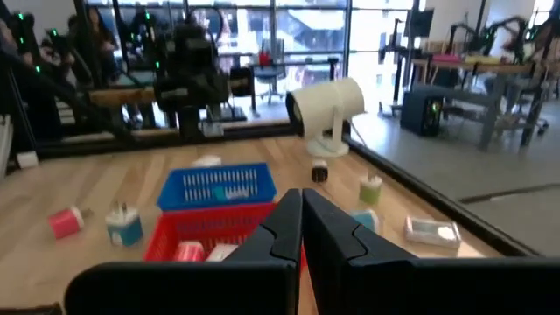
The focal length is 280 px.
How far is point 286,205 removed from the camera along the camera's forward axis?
0.09 meters

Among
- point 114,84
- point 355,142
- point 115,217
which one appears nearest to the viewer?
point 115,217

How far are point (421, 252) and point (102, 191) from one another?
518mm

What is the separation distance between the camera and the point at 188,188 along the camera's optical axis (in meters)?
0.46

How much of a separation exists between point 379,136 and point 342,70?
1.78 m

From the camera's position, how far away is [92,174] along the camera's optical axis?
57.3cm

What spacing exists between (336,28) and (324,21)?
224 mm

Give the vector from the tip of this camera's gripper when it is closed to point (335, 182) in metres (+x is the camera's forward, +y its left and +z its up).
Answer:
(0.415, -0.094, -0.032)

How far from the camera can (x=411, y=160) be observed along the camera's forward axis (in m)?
2.60

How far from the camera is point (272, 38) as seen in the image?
431.5 centimetres

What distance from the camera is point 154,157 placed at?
2.144 ft

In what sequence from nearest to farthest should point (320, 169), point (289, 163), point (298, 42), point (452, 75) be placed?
1. point (320, 169)
2. point (289, 163)
3. point (452, 75)
4. point (298, 42)

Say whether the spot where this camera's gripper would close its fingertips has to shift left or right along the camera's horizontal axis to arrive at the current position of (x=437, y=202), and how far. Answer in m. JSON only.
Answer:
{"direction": "right", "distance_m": 0.234}

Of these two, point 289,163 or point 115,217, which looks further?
point 289,163

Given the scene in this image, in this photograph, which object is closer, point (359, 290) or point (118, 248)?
point (359, 290)

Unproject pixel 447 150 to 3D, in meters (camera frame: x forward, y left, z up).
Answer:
(2.805, -1.667, 0.048)

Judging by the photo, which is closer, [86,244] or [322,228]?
[322,228]

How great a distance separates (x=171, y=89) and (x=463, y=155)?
2.91 meters

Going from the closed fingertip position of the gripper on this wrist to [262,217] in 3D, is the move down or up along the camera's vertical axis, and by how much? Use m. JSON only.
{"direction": "down", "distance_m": 0.058}

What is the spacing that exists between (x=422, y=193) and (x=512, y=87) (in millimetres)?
3273

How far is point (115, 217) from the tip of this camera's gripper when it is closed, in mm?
339

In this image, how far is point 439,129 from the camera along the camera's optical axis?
327.5cm

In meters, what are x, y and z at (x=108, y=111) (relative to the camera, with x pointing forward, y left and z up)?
(1.611, 0.965, 0.246)

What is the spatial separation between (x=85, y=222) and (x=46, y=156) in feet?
1.17

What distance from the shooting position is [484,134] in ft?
9.33

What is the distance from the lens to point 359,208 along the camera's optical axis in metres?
0.44

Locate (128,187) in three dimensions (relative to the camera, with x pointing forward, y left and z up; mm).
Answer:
(518, 273, -60)
